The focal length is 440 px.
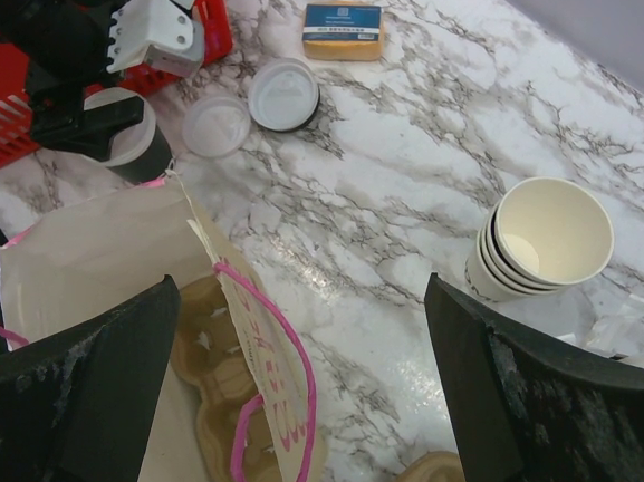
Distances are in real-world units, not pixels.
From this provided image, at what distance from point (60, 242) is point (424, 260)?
14.40 inches

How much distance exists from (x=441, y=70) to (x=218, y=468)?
53.6cm

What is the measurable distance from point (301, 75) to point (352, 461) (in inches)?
17.84

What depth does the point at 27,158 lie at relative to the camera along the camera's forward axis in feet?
1.922

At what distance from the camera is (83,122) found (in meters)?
0.358

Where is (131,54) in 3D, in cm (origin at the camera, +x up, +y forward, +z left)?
(14.4, 33.2, 14.7)

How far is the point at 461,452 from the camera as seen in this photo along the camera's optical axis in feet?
0.387

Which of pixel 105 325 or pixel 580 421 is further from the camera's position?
pixel 105 325

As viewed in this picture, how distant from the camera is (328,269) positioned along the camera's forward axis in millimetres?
510

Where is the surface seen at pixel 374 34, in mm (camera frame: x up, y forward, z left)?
(268, 561, -68)

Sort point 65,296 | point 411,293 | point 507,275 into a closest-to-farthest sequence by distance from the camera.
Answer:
point 65,296
point 507,275
point 411,293

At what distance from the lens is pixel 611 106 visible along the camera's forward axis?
1.784ft

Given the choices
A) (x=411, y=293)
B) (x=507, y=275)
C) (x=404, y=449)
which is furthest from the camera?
(x=411, y=293)

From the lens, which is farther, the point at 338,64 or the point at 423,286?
the point at 338,64

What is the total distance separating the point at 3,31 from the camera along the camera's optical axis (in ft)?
0.984

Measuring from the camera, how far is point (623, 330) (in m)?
0.282

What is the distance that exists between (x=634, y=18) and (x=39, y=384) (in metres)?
0.650

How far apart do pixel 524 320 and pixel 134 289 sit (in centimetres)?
40.0

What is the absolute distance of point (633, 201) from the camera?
50.6 centimetres

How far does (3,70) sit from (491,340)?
0.552m

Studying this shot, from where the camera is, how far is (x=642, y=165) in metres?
0.518

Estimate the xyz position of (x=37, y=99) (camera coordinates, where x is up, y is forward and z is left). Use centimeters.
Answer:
(11.8, 35.8, 23.8)

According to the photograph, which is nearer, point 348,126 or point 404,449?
point 404,449
